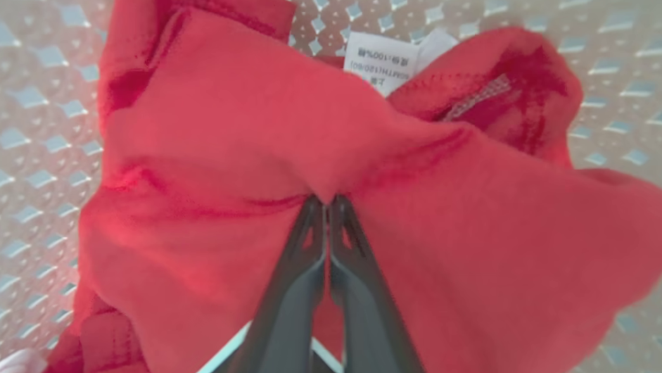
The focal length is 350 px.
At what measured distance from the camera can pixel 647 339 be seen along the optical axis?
0.114 m

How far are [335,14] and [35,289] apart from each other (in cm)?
14.9

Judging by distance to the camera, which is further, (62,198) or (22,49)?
(62,198)

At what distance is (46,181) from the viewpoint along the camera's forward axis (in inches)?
4.19

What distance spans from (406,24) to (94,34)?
3.82 inches

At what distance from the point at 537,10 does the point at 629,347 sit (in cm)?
11.6

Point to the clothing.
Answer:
(233, 127)

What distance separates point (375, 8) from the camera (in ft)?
0.380

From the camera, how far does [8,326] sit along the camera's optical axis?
0.114 meters

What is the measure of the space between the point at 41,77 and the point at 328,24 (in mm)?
95

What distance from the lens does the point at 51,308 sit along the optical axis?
5.13 inches

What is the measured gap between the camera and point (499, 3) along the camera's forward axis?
0.094 metres

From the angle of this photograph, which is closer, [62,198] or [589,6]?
[589,6]

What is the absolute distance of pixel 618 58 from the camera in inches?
3.67

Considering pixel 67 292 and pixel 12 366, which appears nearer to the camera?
pixel 12 366

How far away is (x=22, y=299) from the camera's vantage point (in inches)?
4.54

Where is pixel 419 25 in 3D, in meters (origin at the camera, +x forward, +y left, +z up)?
(0.116, -0.029, 0.053)

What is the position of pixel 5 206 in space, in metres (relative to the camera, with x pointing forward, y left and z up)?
(0.096, 0.097, -0.006)
